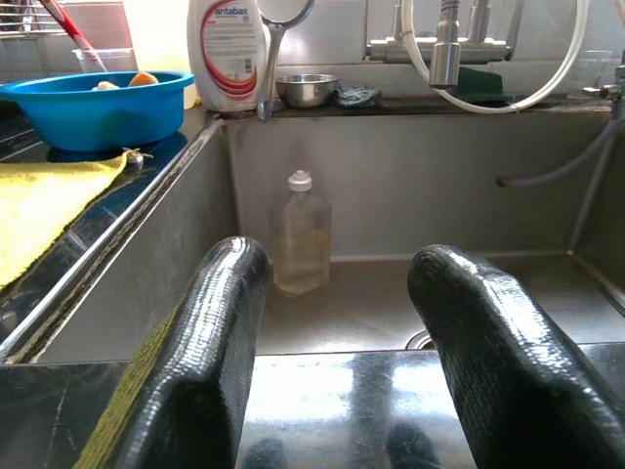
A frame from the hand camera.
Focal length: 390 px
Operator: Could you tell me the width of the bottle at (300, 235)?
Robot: 8 cm
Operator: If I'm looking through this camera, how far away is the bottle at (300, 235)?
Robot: 51 cm
